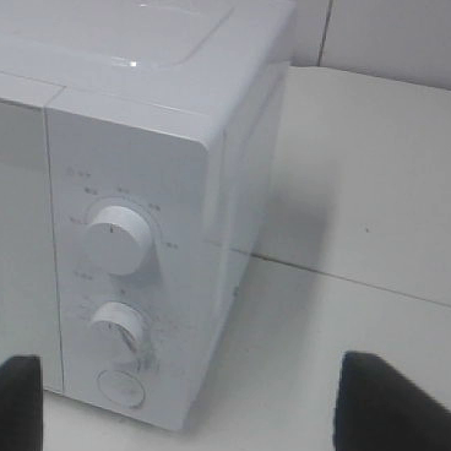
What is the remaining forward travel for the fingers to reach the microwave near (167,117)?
About 23.1 cm, forward only.
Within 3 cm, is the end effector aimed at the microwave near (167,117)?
yes
